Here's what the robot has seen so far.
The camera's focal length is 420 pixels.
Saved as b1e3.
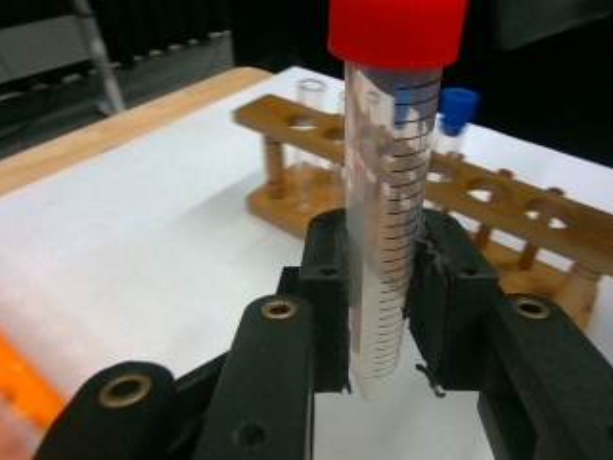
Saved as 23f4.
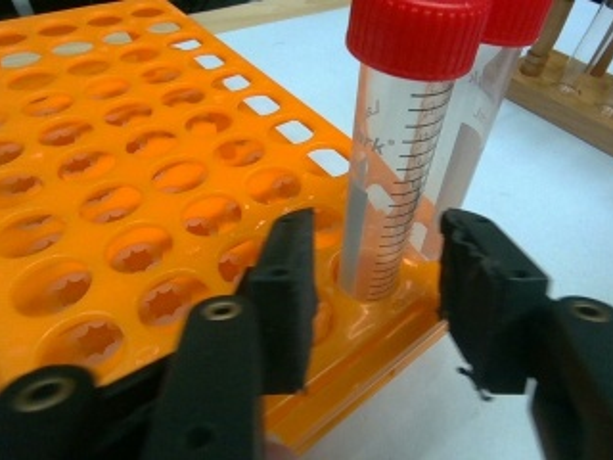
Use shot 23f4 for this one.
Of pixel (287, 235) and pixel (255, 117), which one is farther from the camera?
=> Comparing pixel (287, 235) and pixel (255, 117), the more distant object is pixel (255, 117).
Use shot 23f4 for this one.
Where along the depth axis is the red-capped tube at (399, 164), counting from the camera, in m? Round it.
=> The red-capped tube at (399, 164) is at a depth of 0.08 m.
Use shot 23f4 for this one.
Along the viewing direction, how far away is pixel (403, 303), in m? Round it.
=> The z-distance from the camera to pixel (403, 303) is 0.11 m.
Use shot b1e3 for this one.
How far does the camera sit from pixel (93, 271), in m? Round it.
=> Pixel (93, 271) lies at roughly 0.29 m from the camera.
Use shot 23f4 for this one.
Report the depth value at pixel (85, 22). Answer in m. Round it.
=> The picture puts pixel (85, 22) at a depth of 0.22 m.
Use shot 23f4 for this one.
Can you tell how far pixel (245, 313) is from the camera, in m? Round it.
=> The estimated depth of pixel (245, 313) from the camera is 0.07 m.
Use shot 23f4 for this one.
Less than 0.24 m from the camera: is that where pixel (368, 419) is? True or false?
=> true
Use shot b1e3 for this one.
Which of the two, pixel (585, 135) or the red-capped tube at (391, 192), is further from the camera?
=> When pixel (585, 135) and the red-capped tube at (391, 192) are compared by camera distance, the farther is pixel (585, 135).
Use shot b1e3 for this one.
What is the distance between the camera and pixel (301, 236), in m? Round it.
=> The camera sees pixel (301, 236) at a depth of 0.30 m.
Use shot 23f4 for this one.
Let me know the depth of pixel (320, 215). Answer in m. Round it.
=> In camera coordinates, pixel (320, 215) has a depth of 0.13 m.
